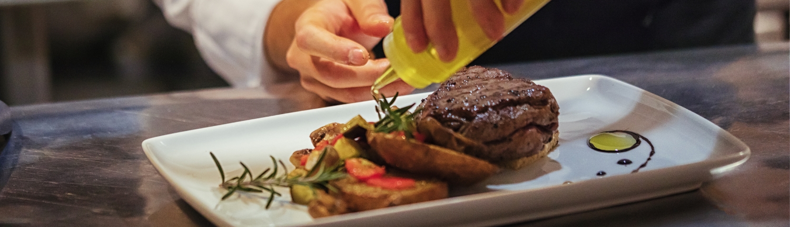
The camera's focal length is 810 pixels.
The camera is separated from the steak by 51.5 cm.
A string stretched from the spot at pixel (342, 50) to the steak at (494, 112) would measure 17.7 cm.
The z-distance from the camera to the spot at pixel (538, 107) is 53.7 cm.
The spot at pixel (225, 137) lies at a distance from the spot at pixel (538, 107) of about 22.6 cm.
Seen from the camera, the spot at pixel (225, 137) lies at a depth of 59.3 cm.
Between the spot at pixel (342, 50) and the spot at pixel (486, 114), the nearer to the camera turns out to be the spot at pixel (486, 114).
